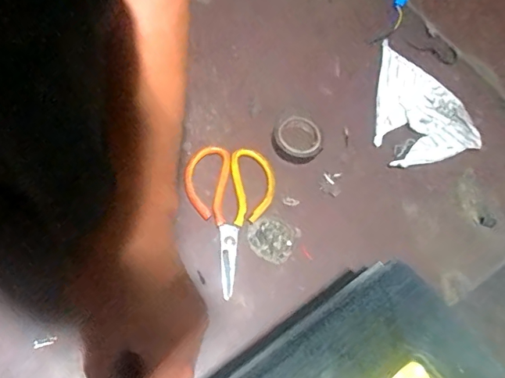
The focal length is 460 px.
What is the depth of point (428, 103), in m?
0.611
